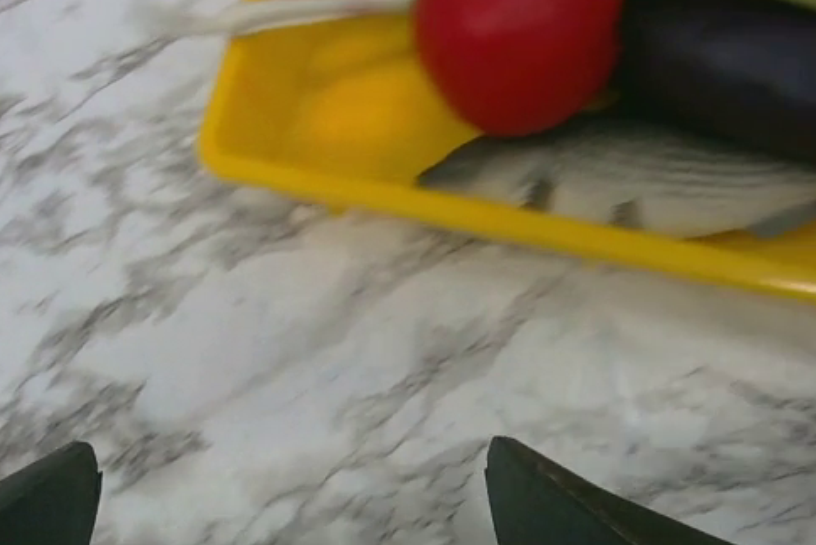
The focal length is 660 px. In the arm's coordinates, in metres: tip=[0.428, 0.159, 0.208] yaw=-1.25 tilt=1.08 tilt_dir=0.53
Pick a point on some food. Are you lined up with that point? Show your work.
Food: pixel (725, 63)
Where the gripper would land if lowered vertically: (448, 469)
Gap right in the image ≈ 0.121 m
Gap up in the image ≈ 0.142 m
Image right, in the arm's axes = (cos(yaw), sin(yaw)) = (cos(-1.25), sin(-1.25)) = (0.315, -0.949)
Image up, in the arm's axes = (-sin(yaw), cos(yaw)) = (0.949, 0.315)
Move = gap right × image right + gap up × image up = 0.121 × (0.315, -0.949) + 0.142 × (0.949, 0.315) = (0.173, -0.070) m
Goal = tip + move = (0.428, 0.159) + (0.173, -0.070) = (0.601, 0.089) m
Length of the move = √(0.173² + (-0.070)²) = 0.187 m
Lined up (within 0.02 m)? 0.187 ≥ 0.02, so no
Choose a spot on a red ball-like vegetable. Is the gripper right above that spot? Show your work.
Red ball-like vegetable: pixel (518, 37)
Where the gripper would land if lowered vertically: (448, 469)
Gap right in the image ≈ 0.051 m
Gap up in the image ≈ 0.148 m
Image right, in the arm's axes = (cos(yaw), sin(yaw)) = (cos(-1.25), sin(-1.25)) = (0.315, -0.949)
Image up, in the arm's axes = (-sin(yaw), cos(yaw)) = (0.949, 0.315)
Move = gap right × image right + gap up × image up = 0.051 × (0.315, -0.949) + 0.148 × (0.949, 0.315) = (0.157, -0.002) m
Goal = tip + move = (0.428, 0.159) + (0.157, -0.002) = (0.585, 0.157) m
Length of the move = √(0.157² + (-0.002)²) = 0.157 m
Lined up (within 0.02 m)? 0.157 ≥ 0.02, so no
